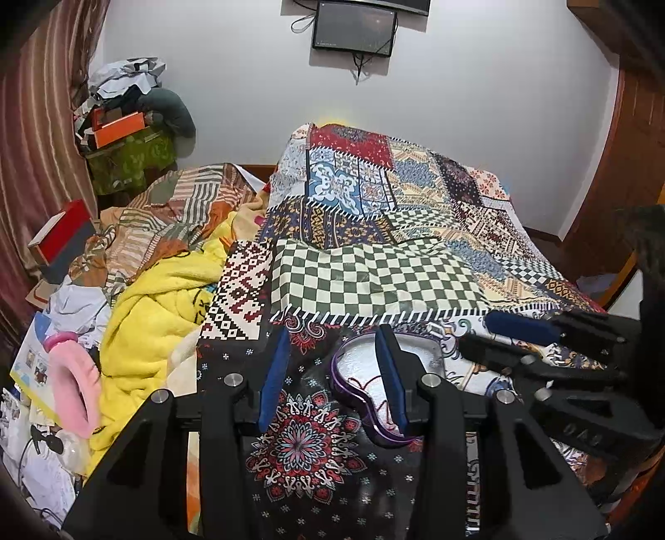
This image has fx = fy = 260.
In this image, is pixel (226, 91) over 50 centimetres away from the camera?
yes
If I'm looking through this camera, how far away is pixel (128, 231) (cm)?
~53.3 centimetres
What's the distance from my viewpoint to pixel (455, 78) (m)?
~1.015 metres
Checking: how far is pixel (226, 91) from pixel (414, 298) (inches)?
~58.7 inches
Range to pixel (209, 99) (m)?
~1.115 metres
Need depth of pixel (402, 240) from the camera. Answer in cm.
~42.8 centimetres
